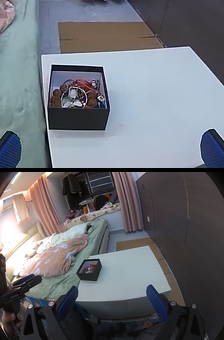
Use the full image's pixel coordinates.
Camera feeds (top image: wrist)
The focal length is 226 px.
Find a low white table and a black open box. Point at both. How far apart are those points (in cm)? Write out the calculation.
Low white table: pixel (164, 112), depth ≈ 46.2 cm
Black open box: pixel (77, 116), depth ≈ 37.7 cm
Gap in the image plane ≈ 17.2 cm
Depth gap = 46.2 − 37.7 = 8.5 cm
Total distance = √(gap in the image plane² + depth gap²) = √(17.2² + 8.5²) = 19.2 cm
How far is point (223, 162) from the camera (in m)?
0.085
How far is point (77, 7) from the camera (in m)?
1.874
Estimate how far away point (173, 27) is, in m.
1.391
